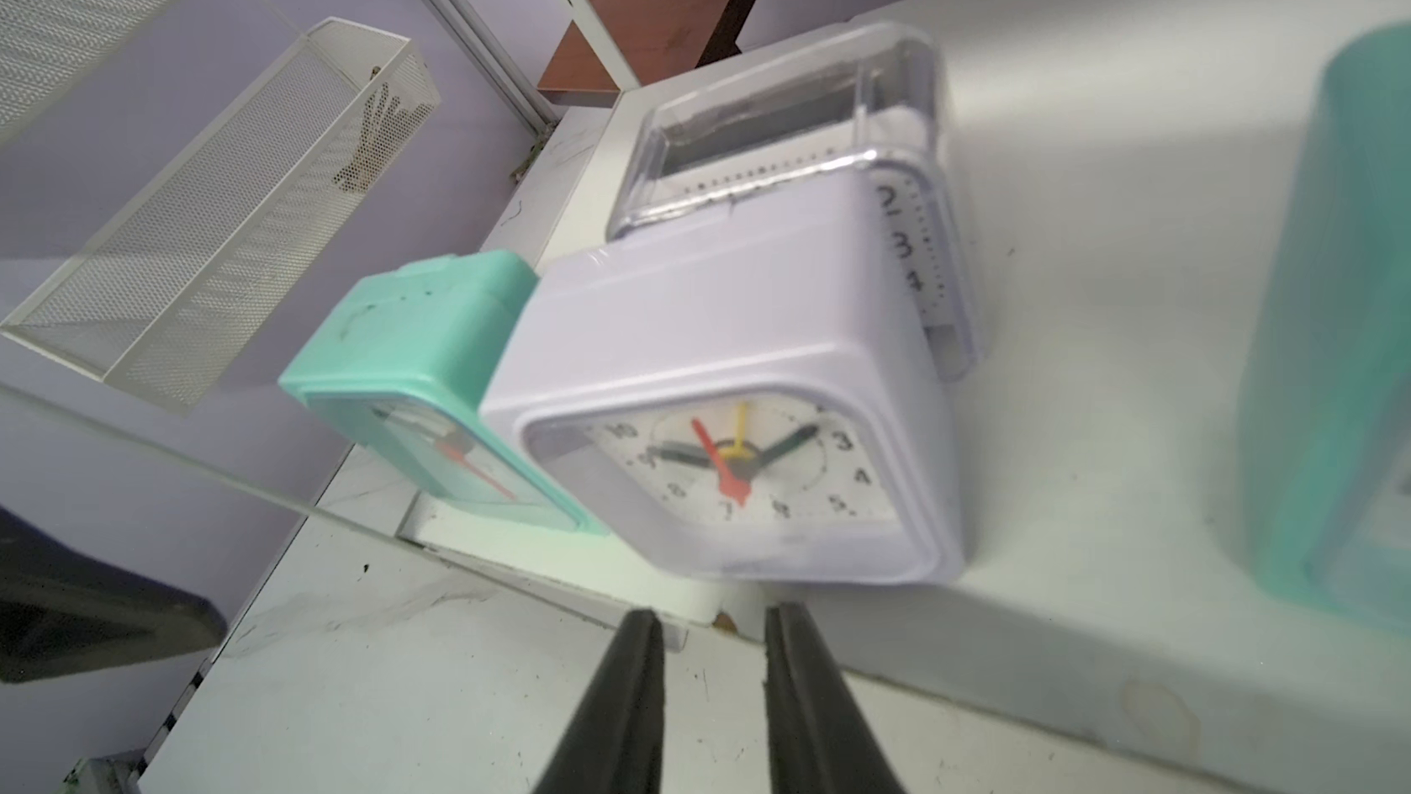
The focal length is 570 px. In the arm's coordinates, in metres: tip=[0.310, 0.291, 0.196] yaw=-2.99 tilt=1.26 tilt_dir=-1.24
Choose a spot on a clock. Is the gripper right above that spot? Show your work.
Clock: pixel (715, 383)
Where the gripper would land: (938, 772)
Error right in the picture ≈ 0.024 m (as if seen from straight overhead; perspective puts the point's pixel left of the landing spot)
Error up in the picture ≈ 0.012 m
Picture right, in the arm's axes = (cos(yaw), sin(yaw)) = (cos(-2.99), sin(-2.99)) = (-0.989, -0.151)
Picture up, in the arm's axes = (-sin(yaw), cos(yaw)) = (0.151, -0.989)
Move = error right × picture right + error up × picture up = 0.024 × (-0.989, -0.151) + 0.012 × (0.151, -0.989) = (-0.022, -0.015) m
New position = tip + move = (0.310, 0.291) + (-0.022, -0.015) = (0.288, 0.276) m
Length of the move = √((-0.022)² + (-0.015)²) = 0.027 m
Lined up (within 0.02 m)? 0.027 ≥ 0.02, so no
